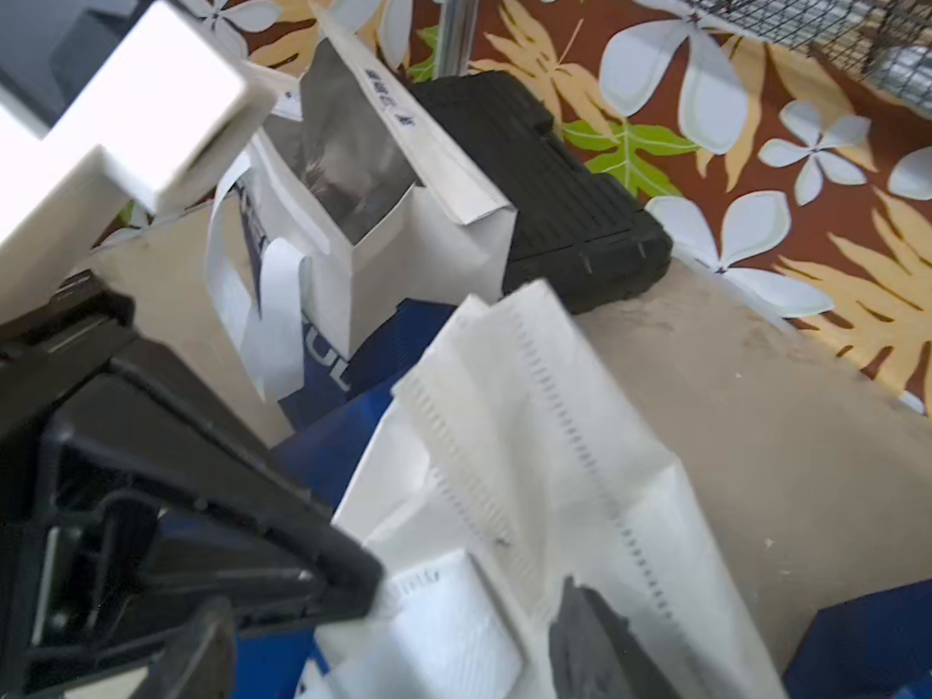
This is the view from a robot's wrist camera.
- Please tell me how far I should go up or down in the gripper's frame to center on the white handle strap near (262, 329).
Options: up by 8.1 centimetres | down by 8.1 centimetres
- down by 8.1 centimetres
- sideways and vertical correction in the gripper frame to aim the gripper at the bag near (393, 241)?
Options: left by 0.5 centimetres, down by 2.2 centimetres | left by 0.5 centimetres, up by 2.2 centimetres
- left by 0.5 centimetres, down by 2.2 centimetres
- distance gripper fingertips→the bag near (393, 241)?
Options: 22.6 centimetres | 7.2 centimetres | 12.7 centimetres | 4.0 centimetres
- 22.6 centimetres
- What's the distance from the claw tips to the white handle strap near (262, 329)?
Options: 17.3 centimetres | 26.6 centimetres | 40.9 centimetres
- 26.6 centimetres
